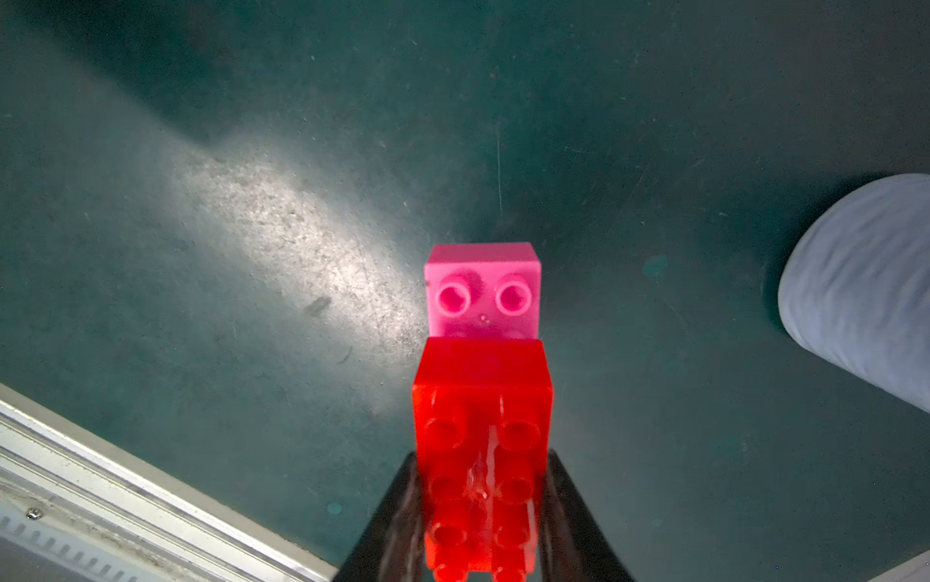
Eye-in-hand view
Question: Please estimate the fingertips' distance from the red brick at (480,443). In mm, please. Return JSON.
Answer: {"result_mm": 23}

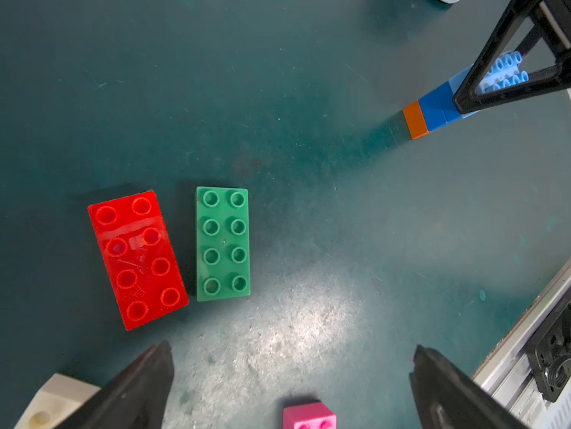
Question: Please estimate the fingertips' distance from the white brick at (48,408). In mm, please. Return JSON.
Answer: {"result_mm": 114}

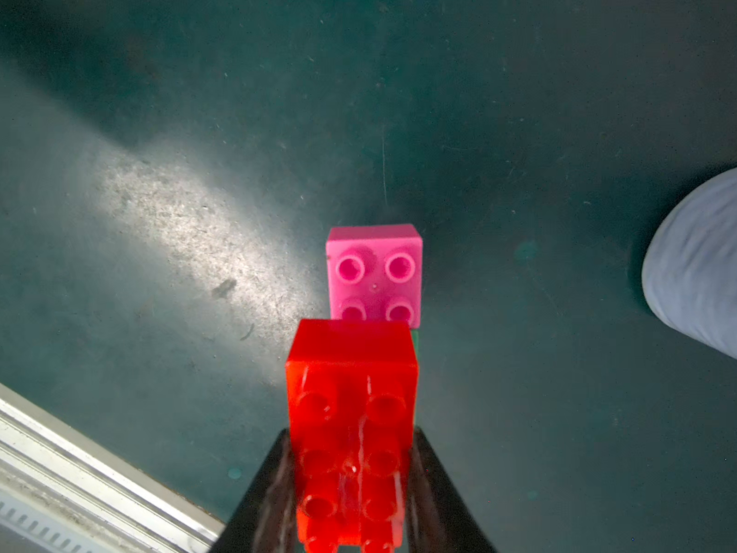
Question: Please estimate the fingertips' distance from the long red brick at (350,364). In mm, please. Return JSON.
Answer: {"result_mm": 36}

